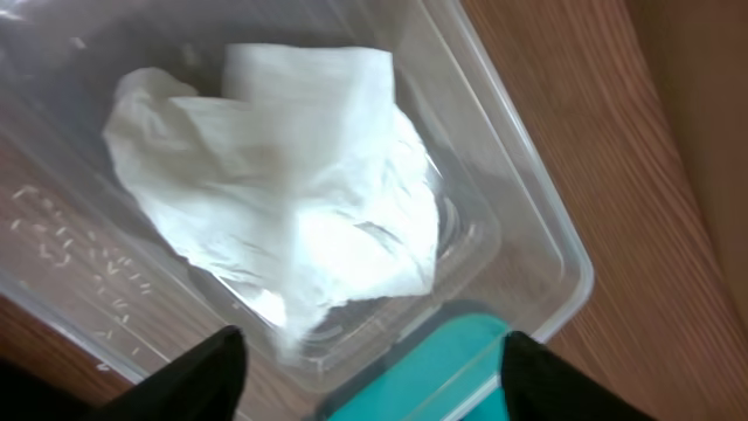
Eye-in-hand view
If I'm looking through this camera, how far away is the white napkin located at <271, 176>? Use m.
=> 0.202 metres
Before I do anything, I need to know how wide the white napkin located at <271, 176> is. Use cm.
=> 16.2 centimetres
